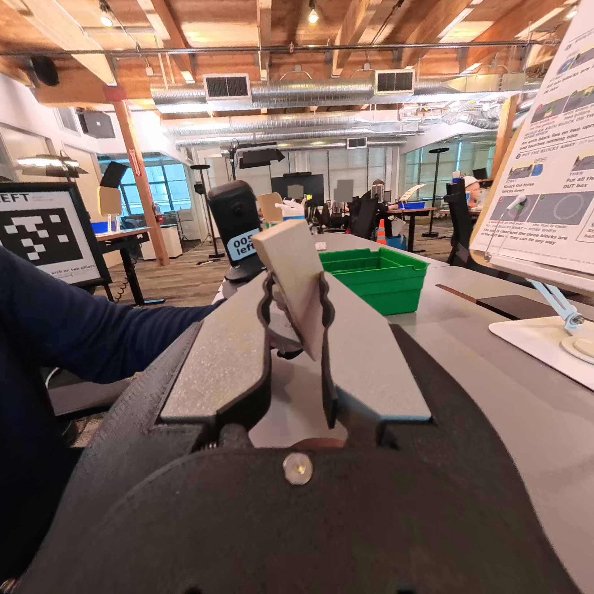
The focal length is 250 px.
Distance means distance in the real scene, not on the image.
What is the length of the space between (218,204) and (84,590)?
0.247 meters

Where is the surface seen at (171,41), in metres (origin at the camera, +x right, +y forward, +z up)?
(-1.617, 3.205, 3.284)

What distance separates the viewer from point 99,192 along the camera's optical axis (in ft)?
6.595

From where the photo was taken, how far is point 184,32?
11.798 ft

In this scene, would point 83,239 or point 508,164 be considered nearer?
point 508,164

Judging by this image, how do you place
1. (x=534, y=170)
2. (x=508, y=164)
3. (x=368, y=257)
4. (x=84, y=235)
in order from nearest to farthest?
(x=534, y=170)
(x=508, y=164)
(x=368, y=257)
(x=84, y=235)

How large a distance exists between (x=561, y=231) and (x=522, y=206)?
0.071m

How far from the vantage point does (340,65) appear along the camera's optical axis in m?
4.091

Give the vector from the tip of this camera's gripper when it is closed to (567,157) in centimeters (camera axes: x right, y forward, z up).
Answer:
(33.2, 15.3, 15.7)

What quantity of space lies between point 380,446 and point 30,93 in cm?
653.9

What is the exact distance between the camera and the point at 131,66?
13.411 feet

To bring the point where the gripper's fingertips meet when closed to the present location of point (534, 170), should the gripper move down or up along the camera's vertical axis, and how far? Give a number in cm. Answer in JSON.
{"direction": "up", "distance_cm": 15.9}

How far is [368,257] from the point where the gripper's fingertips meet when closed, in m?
0.548

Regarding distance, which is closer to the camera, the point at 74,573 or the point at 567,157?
the point at 74,573

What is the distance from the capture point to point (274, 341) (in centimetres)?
20.5

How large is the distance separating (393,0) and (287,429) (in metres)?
5.085

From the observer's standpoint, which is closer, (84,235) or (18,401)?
(18,401)

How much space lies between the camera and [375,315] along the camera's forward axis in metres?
0.098

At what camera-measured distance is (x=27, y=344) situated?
30.9 centimetres

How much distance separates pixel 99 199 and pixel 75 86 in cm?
385.1

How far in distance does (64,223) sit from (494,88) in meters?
6.554

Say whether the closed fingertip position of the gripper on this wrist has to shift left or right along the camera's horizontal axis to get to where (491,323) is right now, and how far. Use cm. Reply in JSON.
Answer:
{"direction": "right", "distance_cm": 34.7}

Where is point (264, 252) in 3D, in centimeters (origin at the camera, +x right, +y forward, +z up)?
(-1.8, 13.8, 2.4)

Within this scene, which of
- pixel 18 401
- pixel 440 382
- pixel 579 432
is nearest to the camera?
pixel 440 382

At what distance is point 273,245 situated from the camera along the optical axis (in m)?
0.134

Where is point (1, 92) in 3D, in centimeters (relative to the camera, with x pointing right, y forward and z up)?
(-404.8, 341.7, 281.0)

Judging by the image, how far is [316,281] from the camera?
147mm
